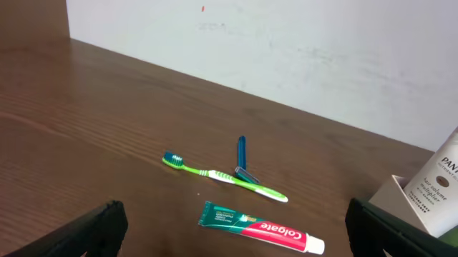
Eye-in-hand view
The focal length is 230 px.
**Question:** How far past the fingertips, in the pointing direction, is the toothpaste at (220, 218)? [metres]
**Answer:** Approx. 0.125 m

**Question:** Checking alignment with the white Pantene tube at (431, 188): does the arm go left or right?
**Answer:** Right

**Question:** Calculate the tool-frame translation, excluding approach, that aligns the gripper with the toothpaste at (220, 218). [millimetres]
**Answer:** Left by 12 mm / down by 138 mm

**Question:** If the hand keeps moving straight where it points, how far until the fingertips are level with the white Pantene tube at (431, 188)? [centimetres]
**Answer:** Approx. 11.8 cm

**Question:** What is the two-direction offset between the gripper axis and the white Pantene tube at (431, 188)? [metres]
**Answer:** Right by 0.210 m / down by 0.089 m

